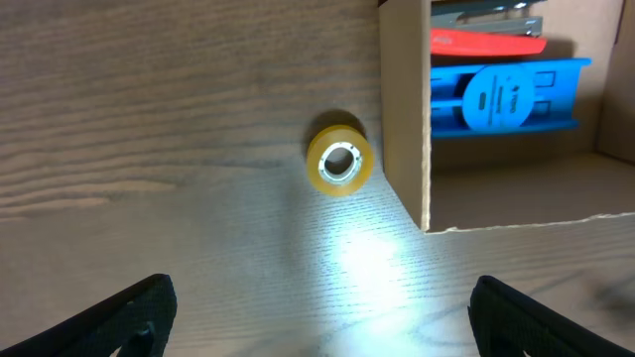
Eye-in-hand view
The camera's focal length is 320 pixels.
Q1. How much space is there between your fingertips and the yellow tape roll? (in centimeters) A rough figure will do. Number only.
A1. 17

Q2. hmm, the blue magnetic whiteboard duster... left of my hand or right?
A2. right

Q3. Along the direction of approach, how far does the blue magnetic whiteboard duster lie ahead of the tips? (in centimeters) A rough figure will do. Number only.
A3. 17

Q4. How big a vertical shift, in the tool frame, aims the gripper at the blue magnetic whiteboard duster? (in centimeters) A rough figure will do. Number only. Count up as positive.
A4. 2

